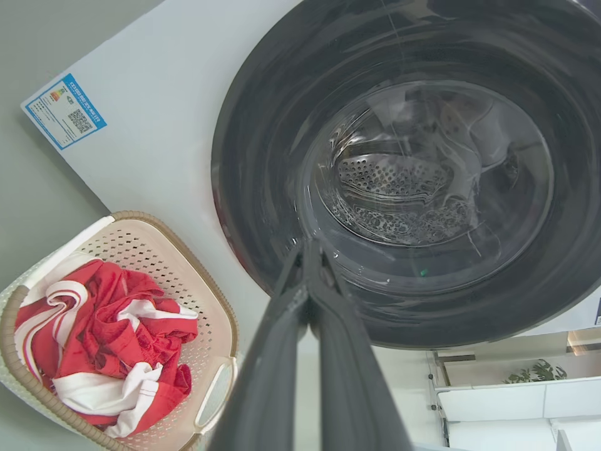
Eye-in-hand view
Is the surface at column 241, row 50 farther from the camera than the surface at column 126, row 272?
no

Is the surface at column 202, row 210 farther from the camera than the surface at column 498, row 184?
yes

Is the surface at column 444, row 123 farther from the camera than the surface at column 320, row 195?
no

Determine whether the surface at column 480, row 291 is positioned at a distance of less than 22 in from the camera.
yes

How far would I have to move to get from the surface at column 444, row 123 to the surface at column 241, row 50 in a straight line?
9.0 in

